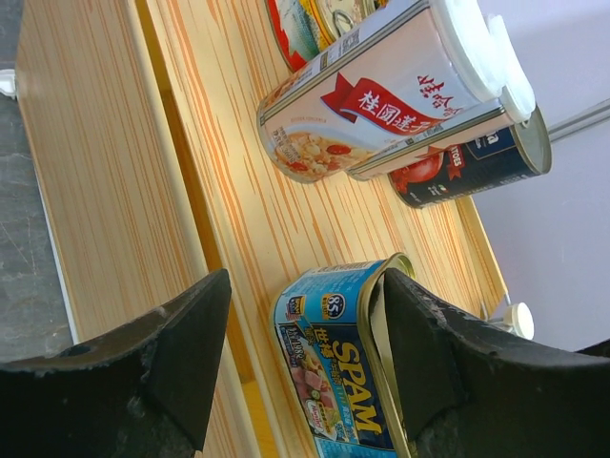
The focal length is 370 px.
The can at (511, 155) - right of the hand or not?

Yes

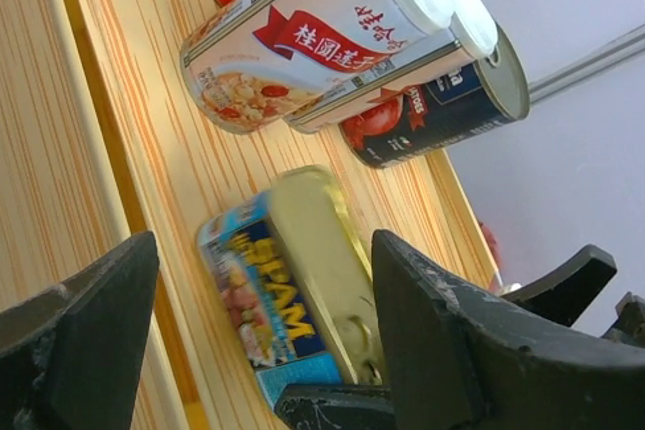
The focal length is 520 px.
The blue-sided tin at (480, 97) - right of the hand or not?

Yes

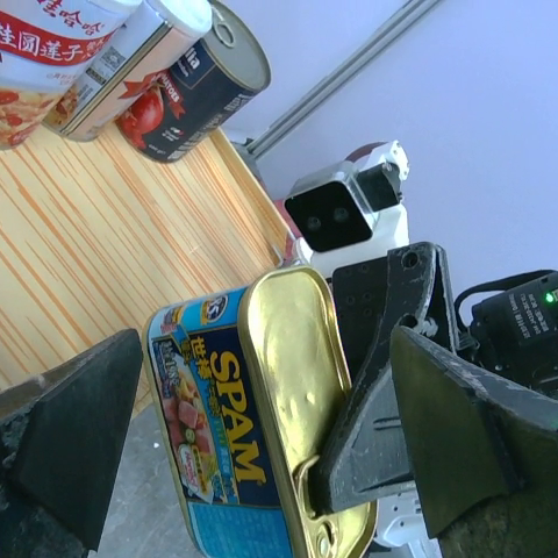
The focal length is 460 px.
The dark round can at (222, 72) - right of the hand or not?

No

